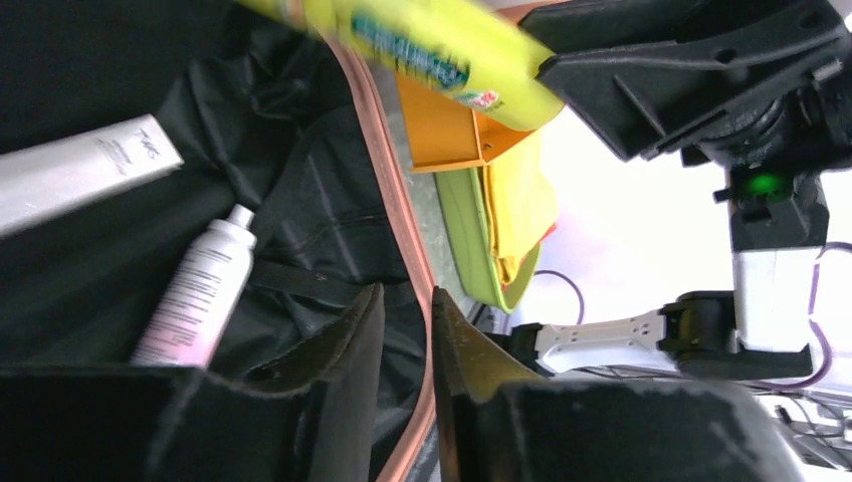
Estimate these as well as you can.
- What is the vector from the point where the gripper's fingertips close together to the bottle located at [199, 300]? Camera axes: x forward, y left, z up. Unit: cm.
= (14.4, 14.7, -2.1)
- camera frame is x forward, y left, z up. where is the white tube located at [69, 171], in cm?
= (23.9, 19.8, 4.0)
